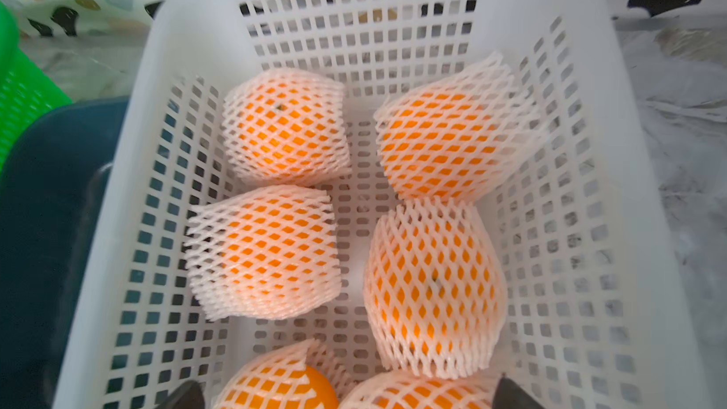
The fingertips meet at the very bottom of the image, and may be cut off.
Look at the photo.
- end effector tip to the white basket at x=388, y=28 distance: 219 millimetres.
